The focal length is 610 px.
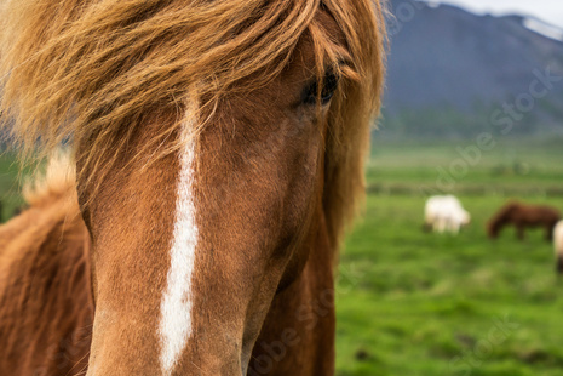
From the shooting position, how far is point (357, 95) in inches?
65.1

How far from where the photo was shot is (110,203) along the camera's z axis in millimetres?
1380

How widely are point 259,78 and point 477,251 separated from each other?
58.2 ft

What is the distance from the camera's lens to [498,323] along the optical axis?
10.4 metres

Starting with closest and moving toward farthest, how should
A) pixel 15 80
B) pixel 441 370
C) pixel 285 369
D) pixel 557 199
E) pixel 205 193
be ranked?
pixel 205 193, pixel 15 80, pixel 285 369, pixel 441 370, pixel 557 199

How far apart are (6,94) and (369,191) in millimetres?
39467

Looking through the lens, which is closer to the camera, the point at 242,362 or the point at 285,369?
the point at 242,362

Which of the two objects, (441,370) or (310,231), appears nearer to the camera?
(310,231)

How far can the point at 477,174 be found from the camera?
60.3m

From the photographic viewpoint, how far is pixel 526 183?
48478 millimetres

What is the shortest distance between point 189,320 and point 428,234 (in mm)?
21498

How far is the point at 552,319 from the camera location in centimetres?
1055

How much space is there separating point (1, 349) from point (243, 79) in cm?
133

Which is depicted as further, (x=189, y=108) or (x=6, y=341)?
(x=6, y=341)

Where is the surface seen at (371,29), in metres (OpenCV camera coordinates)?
(0.24, -0.43, 1.62)

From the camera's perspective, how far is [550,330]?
9902 millimetres

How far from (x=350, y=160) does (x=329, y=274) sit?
407 millimetres

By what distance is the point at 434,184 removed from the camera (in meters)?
49.4

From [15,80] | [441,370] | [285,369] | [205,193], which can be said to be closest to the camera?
[205,193]

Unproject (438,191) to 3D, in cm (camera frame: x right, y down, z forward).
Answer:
(1134, 21, 4272)

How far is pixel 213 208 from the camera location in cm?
128

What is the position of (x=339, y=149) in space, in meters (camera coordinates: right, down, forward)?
(0.18, -0.11, 1.80)

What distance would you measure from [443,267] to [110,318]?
15282 millimetres
